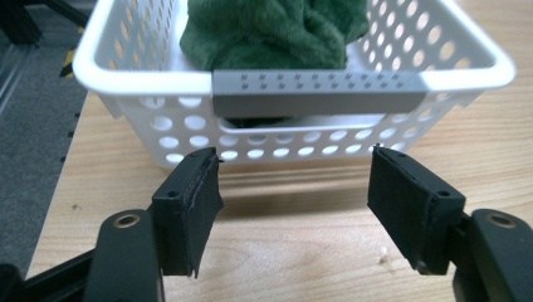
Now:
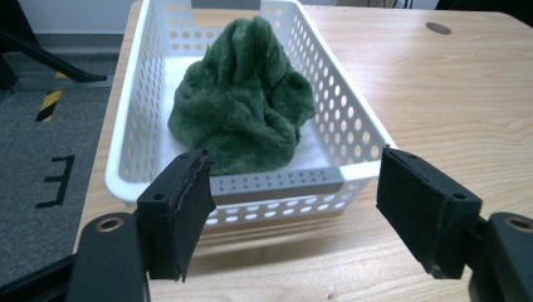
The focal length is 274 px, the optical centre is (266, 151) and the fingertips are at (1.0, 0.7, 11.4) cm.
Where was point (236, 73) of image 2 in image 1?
out of view
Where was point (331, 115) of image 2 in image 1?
[388, 34]
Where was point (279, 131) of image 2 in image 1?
[324, 40]
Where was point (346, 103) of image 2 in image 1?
[415, 11]
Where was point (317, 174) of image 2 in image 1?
[388, 79]
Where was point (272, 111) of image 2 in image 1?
[314, 14]
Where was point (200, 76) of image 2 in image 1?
out of view
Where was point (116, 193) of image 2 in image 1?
[90, 84]
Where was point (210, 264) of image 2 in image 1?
[227, 209]
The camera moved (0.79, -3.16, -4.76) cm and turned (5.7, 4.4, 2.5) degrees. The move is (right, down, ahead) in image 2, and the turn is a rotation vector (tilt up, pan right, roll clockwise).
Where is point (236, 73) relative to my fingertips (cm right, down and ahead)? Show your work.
Same point in image 1: out of view, so can't triangulate
Depth ≈ 20.6 cm
Right of the camera = (x - centre x) × depth / focal length = (236 - 266) × 20.6 / 274 = -2.3 cm
Down from the camera = (y - centre y) × depth / focal length = (73 - 151) × 20.6 / 274 = -5.9 cm
From the fingertips = (right, down, depth) - fingertips = (-2.3, -5.9, 20.6) - (1.0, 0.7, 11.4) = (-3.3, -6.6, 9.2) cm
Between the fingers? no
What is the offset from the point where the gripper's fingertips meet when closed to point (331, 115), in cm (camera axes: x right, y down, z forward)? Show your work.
Same point in image 1: (388, 34)
Lens distortion: small
Without the rotation = (388, 34) rotated by (-5.7, -4.4, -2.5) degrees = (355, 64)
Shift in y = 64 - 115 = -51 px
Pixels from centre = 64 - 151 = -87 px
Depth = (focal length × move down - pixels from centre × move ahead) / shift = (274 × (-3.16) - (-87) × (-4.76)) / (-51) = (-865.84 - 414.12) / (-51) = -1279.96 / (-51) = 25.1 cm
Right of the camera = (x - centre x) × depth / focal length = (331 - 266) × 25.1 / 274 = 6.0 cm
Down from the camera = (y - centre y) × depth / focal length = (115 - 151) × 25.1 / 274 = -3.3 cm
From the fingertips = (right, down, depth) - fingertips = (6.0, -3.3, 25.1) - (1.0, 0.7, 11.4) = (5.0, -4.0, 13.7) cm
Between the fingers? no
